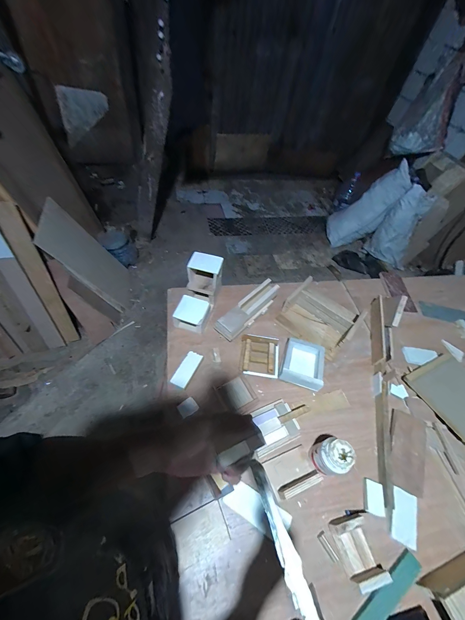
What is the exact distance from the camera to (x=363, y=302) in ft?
3.591

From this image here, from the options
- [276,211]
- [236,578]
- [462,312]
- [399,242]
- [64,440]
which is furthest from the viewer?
[276,211]

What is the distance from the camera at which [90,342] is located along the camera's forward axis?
158.1 cm

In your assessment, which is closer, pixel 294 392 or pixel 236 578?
pixel 236 578

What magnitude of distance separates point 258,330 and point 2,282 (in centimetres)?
122.1

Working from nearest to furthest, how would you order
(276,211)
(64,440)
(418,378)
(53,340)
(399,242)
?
1. (64,440)
2. (418,378)
3. (53,340)
4. (399,242)
5. (276,211)

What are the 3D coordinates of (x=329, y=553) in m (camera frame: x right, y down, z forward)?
(0.227, 0.570, 0.578)

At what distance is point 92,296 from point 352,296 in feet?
4.668

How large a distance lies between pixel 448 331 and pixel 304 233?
70.19 inches

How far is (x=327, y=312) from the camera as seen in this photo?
95.0 cm

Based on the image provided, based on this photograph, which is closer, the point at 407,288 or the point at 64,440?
the point at 64,440

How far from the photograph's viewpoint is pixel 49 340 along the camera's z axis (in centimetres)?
139.6

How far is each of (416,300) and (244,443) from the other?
119.2cm

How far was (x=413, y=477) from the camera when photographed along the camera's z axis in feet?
2.230

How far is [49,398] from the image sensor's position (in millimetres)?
1315

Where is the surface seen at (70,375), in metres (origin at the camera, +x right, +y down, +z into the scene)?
(-0.932, 0.374, 1.423)

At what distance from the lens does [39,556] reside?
207 mm

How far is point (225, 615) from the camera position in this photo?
514 mm

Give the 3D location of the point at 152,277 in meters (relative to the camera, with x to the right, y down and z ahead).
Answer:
(-0.607, -0.248, 1.879)

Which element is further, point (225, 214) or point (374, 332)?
point (225, 214)

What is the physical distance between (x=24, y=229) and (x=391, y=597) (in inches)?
66.04

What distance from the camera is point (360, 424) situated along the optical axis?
0.772 meters

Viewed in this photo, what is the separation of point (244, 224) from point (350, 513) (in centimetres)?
232.9
